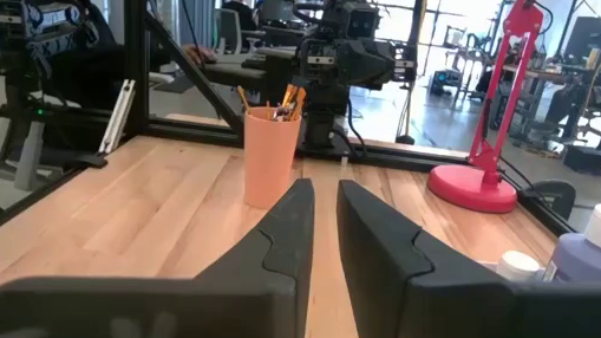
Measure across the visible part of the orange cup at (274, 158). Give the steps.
True size ≈ 6.6 cm
Opposite edges: (245, 158), (293, 158)
Size in pixels = 293 - 245 = 48 px
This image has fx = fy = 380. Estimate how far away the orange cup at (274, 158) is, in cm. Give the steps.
Depth = focal length × true size / size in pixels = 380 × 6.6 / 48 = 52.2 cm
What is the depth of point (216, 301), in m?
0.04
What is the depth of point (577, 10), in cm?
449.3
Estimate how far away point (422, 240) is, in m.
0.07
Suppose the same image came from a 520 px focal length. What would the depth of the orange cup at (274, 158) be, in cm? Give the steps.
Depth = focal length × true size / size in pixels = 520 × 6.6 / 48 = 71.5 cm
